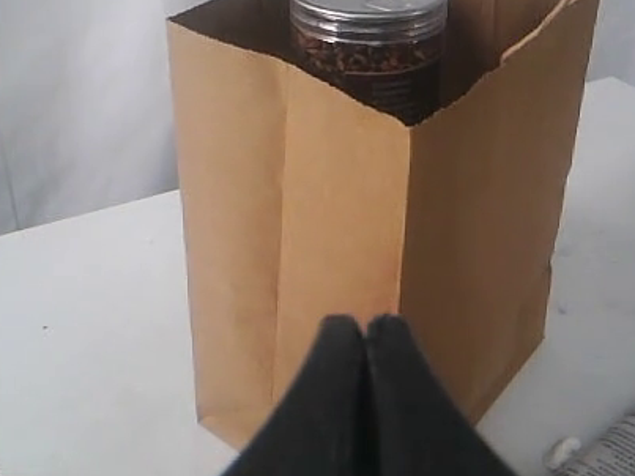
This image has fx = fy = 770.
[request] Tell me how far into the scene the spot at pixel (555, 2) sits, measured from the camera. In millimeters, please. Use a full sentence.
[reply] From where the picture was taken, the spot at pixel (555, 2) is about 433mm away.
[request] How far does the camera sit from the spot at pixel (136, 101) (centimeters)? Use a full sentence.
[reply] From where the picture was taken, the spot at pixel (136, 101) is about 77.5cm away.
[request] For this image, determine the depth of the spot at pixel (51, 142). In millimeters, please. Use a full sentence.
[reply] The spot at pixel (51, 142) has a depth from the camera of 763mm.
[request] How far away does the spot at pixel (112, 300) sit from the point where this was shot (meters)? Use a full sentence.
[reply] Along the camera's viewing axis, the spot at pixel (112, 300) is 0.614m out.
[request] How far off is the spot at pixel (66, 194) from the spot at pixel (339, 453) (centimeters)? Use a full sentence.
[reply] The 3D distance between the spot at pixel (339, 453) and the spot at pixel (66, 194) comes to 76.2cm.
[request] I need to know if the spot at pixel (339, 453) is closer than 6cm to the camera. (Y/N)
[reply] N
